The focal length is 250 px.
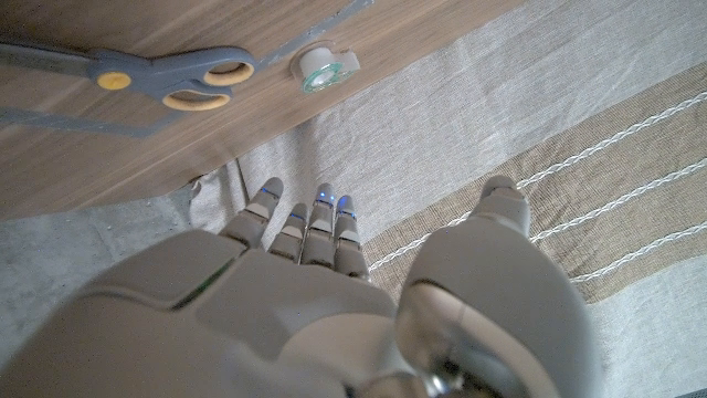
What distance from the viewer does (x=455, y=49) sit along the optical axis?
1.546 feet

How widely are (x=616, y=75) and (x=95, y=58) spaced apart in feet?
2.357

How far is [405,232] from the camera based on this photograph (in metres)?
0.530

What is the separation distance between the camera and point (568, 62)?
457 mm

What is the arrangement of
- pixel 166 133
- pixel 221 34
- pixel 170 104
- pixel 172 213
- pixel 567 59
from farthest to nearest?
pixel 172 213 → pixel 567 59 → pixel 166 133 → pixel 170 104 → pixel 221 34

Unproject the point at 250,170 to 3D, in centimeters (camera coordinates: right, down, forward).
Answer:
(-23.3, -7.3, 53.0)

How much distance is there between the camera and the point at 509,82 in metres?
0.472

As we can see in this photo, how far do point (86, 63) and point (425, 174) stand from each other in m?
0.472

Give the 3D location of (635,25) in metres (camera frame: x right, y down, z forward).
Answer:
(0.497, -0.301, 0.442)

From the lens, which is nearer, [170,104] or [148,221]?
[170,104]

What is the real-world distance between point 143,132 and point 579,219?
0.715 meters

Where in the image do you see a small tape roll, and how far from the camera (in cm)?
(324, 67), 26.9 cm

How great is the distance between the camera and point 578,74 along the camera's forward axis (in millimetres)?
458

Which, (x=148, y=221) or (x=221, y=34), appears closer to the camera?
(x=221, y=34)

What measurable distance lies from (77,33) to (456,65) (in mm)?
511

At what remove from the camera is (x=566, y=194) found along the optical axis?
48.8 cm

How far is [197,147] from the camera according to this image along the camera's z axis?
369 millimetres

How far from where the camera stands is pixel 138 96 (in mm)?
207
